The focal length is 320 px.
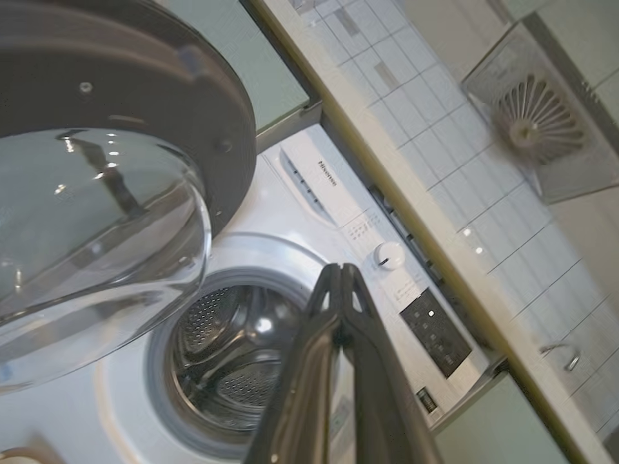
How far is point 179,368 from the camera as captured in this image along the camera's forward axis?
1.864ft

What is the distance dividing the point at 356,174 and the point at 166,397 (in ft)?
1.665

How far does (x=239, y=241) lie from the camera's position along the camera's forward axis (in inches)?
22.48

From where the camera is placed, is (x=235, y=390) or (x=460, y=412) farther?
(x=235, y=390)

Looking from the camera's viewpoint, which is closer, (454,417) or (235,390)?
(454,417)

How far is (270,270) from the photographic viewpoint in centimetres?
56.7

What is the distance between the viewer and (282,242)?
0.565 m

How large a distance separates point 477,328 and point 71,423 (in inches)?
27.30

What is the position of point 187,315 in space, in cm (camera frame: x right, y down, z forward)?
(-21.1, 14.5, 57.1)

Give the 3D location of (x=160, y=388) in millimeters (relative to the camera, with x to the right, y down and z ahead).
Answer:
(-251, 266, 557)

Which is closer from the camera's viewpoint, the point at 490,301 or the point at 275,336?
the point at 490,301

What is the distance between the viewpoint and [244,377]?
576mm

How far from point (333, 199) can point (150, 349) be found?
0.406 m

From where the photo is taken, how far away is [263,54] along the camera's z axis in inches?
23.06

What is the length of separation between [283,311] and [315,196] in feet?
0.703

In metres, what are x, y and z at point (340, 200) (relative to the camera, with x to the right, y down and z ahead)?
(0.056, -0.056, 0.570)

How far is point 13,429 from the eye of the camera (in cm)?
54.4

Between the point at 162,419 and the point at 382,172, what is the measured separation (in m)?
0.560

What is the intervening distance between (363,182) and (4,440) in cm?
75.3

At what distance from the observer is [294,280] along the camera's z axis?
1.847 feet

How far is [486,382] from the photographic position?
0.491 m
